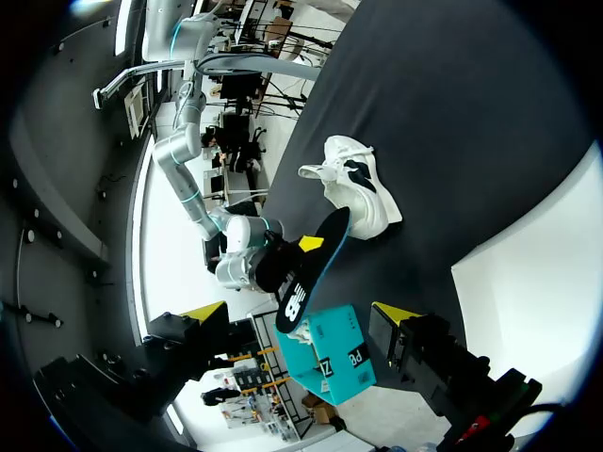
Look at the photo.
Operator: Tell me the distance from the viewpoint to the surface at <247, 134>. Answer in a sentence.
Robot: The depth is 3.51 m.
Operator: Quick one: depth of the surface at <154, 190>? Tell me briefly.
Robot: About 3.29 m.
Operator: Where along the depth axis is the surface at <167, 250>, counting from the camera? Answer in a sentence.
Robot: It's about 2.98 m away.
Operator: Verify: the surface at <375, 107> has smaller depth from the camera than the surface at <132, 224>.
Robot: yes
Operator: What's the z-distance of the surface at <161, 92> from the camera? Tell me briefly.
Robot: Estimated at 3.86 m.
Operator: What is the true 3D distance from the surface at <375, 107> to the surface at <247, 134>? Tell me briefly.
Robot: roughly 3.74 m
